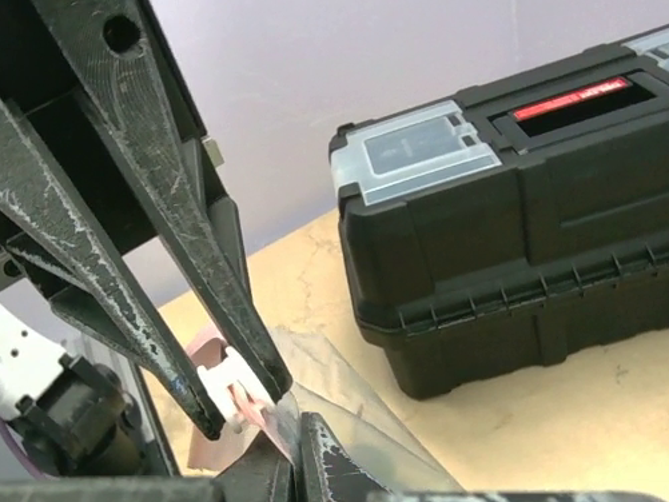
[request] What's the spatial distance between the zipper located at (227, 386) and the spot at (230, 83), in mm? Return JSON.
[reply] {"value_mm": 692}
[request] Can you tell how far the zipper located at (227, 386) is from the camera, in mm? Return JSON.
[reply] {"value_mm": 111}
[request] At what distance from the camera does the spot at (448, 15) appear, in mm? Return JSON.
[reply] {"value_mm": 861}
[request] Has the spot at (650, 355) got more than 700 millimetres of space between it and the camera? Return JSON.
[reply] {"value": false}
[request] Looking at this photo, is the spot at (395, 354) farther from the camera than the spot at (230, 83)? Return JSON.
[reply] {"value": false}
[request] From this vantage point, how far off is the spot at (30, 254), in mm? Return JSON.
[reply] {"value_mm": 142}
